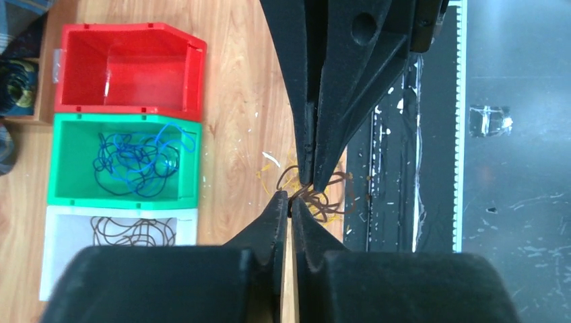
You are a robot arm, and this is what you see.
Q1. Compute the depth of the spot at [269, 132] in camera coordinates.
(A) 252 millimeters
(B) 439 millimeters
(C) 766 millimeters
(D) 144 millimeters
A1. B

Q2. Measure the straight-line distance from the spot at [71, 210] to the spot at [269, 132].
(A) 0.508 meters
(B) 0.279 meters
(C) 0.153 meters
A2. B

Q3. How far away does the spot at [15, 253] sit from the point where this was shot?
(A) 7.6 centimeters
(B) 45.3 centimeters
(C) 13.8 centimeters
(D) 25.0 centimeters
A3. B

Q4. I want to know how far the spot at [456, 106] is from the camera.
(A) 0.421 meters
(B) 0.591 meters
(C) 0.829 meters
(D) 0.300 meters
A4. A

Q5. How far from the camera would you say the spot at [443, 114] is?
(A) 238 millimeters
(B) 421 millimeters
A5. B

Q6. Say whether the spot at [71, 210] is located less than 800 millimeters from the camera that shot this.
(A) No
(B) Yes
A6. B

